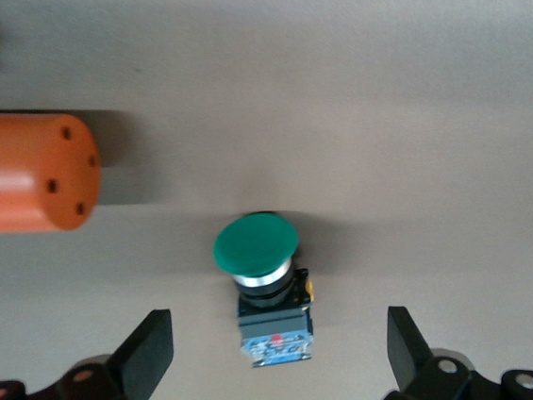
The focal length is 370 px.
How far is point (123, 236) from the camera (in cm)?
18.2
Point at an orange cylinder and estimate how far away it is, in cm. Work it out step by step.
Pixel: (49, 152)
Endpoints: (49, 114), (49, 230)
Apparent size = 230 - 114 = 116 px
True size: about 4.3 cm
Depth = focal length * true size / apparent size = 370 * 4.3 / 116 = 13.7 cm
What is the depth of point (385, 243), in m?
0.197
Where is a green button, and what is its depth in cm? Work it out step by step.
Pixel: (257, 243)
Endpoints: (220, 268), (289, 222)
Apparent size = sqrt((289 - 220)^2 + (268 - 222)^2) = 83 px
True size: about 3.7 cm
Depth = focal length * true size / apparent size = 370 * 3.7 / 83 = 16.5 cm
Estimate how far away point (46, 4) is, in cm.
13.3
